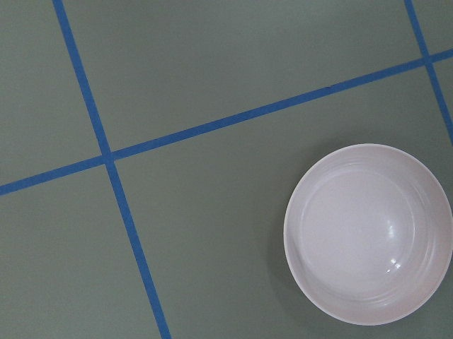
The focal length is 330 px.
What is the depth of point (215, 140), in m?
0.374
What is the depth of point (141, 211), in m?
0.363
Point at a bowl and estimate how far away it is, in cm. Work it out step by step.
Position in the image: (369, 227)
Endpoints: (368, 144), (368, 324)
Apparent span = 324 - 144 = 180 px
Actual span ≈ 19.9 cm
Depth = focal length · actual span / apparent span = 330 · 19.9 / 180 = 36.5 cm
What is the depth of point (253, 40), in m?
0.383
